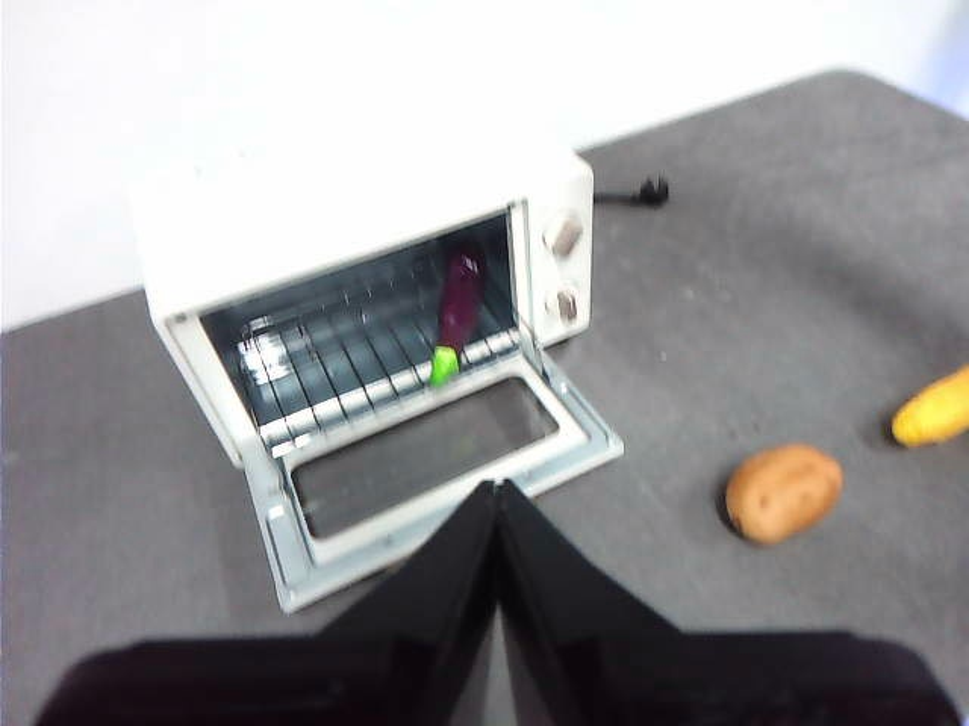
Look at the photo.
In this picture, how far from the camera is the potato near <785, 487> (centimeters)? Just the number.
51.6
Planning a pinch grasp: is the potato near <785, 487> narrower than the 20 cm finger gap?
yes
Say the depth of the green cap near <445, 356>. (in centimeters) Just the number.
57.4
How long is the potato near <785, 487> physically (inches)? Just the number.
3.7
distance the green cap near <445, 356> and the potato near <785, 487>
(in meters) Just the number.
0.282
